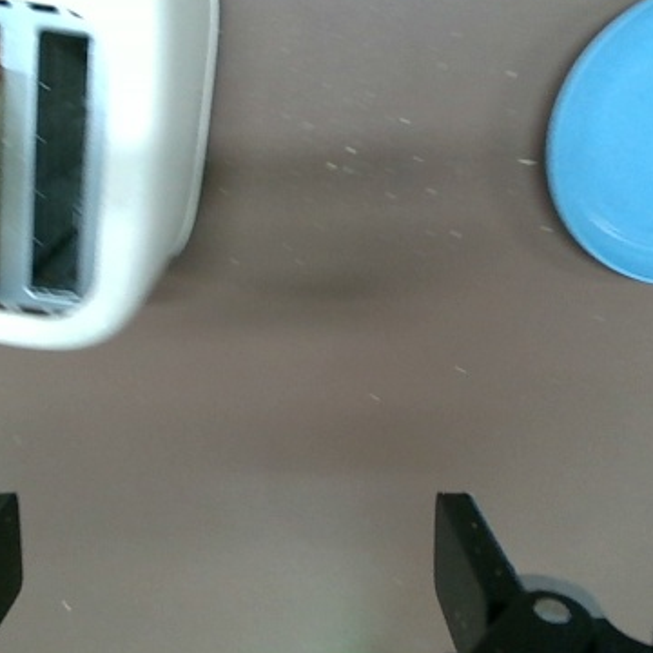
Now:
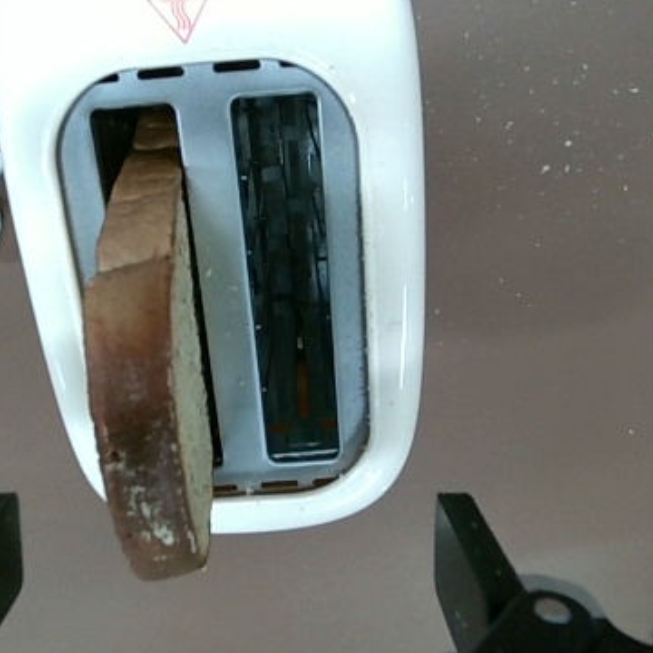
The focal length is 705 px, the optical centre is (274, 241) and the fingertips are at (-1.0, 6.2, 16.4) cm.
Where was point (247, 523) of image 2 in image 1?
[2, 332]
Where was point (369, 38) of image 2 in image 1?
[126, 9]
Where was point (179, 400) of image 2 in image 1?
out of view
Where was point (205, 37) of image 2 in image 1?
out of view
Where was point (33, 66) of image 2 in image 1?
out of view
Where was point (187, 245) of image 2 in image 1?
out of view
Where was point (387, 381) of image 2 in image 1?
[112, 248]
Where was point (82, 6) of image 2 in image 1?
out of view
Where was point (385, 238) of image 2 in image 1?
[121, 144]
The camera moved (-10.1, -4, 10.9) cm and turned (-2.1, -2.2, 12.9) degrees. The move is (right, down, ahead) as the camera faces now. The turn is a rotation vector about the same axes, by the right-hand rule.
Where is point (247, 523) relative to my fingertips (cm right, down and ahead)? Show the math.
Same point in image 1: (2, 332)
Lens distortion: small
Corrected for the turn = (2, 332) rotated by (2.1, 2.2, -12.9) degrees = (57, 359)
Shift in x = 57 - 247 = -190 px
Pixels from centre = 57 - 274 = -217 px
Depth = (focal length × move right - pixels from centre × move ahead) / shift = (705 × (-10.1) - (-217) × 10.9) / (-190) = (-7120.5 - (-2365.3)) / (-190) = -4755.2 / (-190) = 25.0 cm
Right of the camera = (x - centre x) × depth / focal length = (247 - 274) × 25.0 / 705 = -1.0 cm
Down from the camera = (y - centre y) × depth / focal length = (523 - 241) × 25.0 / 705 = 10.0 cm
Offset = (right, down, depth) - fingertips = (-1.0, 10.0, 25.0) - (-1.0, 6.2, 16.4) = (0.0, 3.8, 8.6) cm
Between the fingers? no
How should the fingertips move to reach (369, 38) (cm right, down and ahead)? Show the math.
Same point in image 1: (126, 9)
Lens distortion: small
Corrected for the turn = (126, 9) rotated by (2.1, 2.2, -12.9) degrees = (101, 19)
Shift in x = 101 - 369 = -268 px
Pixels from centre = 101 - 274 = -173 px
Depth = (focal length × move right - pixels from centre × move ahead) / shift = (705 × (-10.1) - (-173) × 10.9) / (-268) = (-7120.5 - (-1885.7)) / (-268) = -5234.8 / (-268) = 19.5 cm
Right of the camera = (x - centre x) × depth / focal length = (369 - 274) × 19.5 / 705 = 2.6 cm
Down from the camera = (y - centre y) × depth / focal length = (38 - 241) × 19.5 / 705 = -5.6 cm
Offset = (right, down, depth) - fingertips = (2.6, -5.6, 19.5) - (-1.0, 6.2, 16.4) = (3.6, -11.8, 3.1) cm
Between the fingers? no
